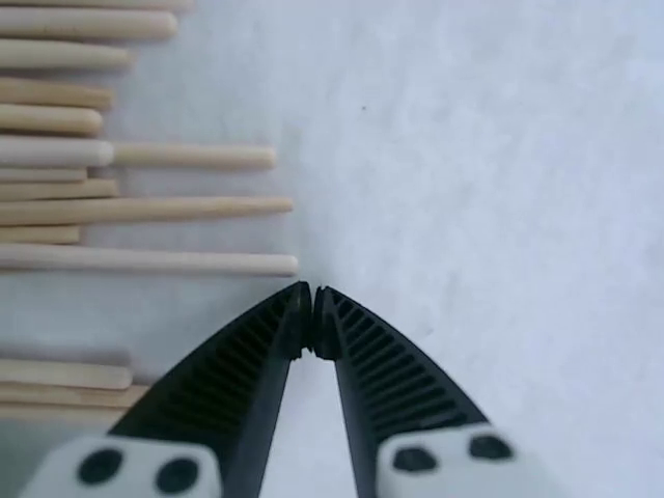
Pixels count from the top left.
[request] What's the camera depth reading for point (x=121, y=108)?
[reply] The depth is 115 mm.
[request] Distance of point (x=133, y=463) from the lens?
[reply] I'd estimate 69 mm.
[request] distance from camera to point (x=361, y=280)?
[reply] 133 mm or so.
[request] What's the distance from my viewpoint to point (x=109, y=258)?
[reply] 117 mm.
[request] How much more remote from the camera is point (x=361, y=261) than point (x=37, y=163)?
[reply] Something like 22 mm.
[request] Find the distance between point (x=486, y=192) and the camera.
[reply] The camera is 133 mm from point (x=486, y=192).
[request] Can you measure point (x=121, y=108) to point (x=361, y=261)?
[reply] About 72 mm.
